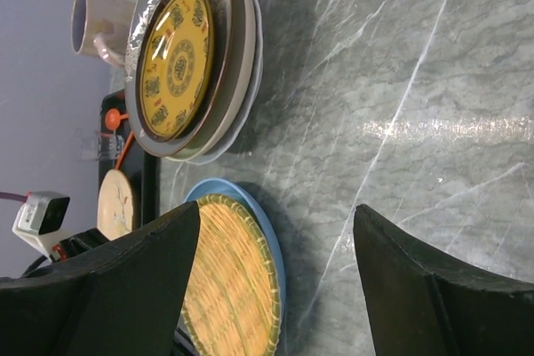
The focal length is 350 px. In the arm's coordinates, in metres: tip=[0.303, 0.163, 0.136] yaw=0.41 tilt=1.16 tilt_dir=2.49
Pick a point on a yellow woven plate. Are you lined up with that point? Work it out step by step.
Yellow woven plate: pixel (231, 312)
Spot straight below the gripper: (420, 201)
Error right in the image ≈ -0.186 m
Error up in the image ≈ -0.114 m
Image right, in the arm's axes = (cos(yaw), sin(yaw)) = (cos(0.41), sin(0.41)) = (0.917, 0.399)
Image up, in the arm's axes = (-sin(yaw), cos(yaw)) = (-0.399, 0.917)
Move = error right × image right + error up × image up = -0.186 × (0.917, 0.399) + (-0.114) × (-0.399, 0.917) = (-0.125, -0.179) m
Goal = tip + move = (0.303, 0.163) + (-0.125, -0.179) = (0.178, -0.016) m
Length of the move = √((-0.125)² + (-0.179)²) = 0.218 m
Lined up (within 0.02 m)? 0.218 ≥ 0.02, so no
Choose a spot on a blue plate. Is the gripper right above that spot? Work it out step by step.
Blue plate: pixel (219, 186)
Spot straight below the gripper: (420, 201)
Error right in the image ≈ -0.218 m
Error up in the image ≈ 0.011 m
Image right, in the arm's axes = (cos(yaw), sin(yaw)) = (cos(0.41), sin(0.41)) = (0.917, 0.399)
Image up, in the arm's axes = (-sin(yaw), cos(yaw)) = (-0.399, 0.917)
Move = error right × image right + error up × image up = -0.218 × (0.917, 0.399) + 0.011 × (-0.399, 0.917) = (-0.204, -0.077) m
Goal = tip + move = (0.303, 0.163) + (-0.204, -0.077) = (0.099, 0.086) m
Length of the move = √((-0.204)² + (-0.077)²) = 0.218 m
Lined up (within 0.02 m)? 0.218 ≥ 0.02, so no
